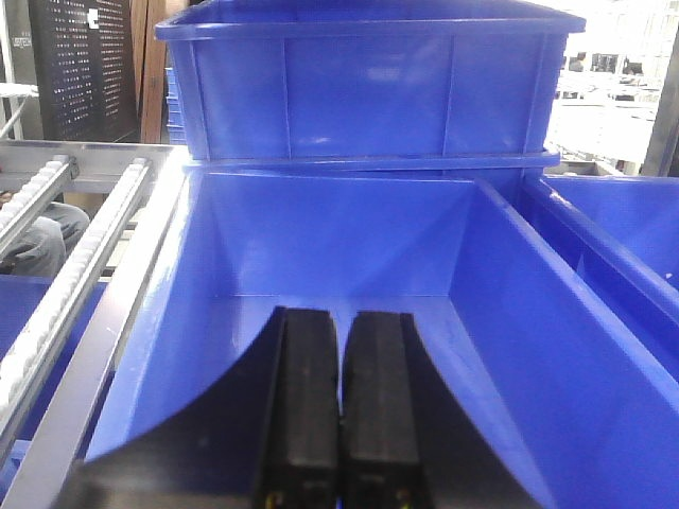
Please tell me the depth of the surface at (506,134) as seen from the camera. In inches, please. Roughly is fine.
25 in
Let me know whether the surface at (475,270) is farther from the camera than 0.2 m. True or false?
true
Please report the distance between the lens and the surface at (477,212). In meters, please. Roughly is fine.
0.60 m
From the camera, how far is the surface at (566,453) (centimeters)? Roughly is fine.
42 cm
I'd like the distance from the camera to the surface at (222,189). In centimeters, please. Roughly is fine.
59 cm
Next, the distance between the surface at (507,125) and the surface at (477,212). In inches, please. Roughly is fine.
5 in
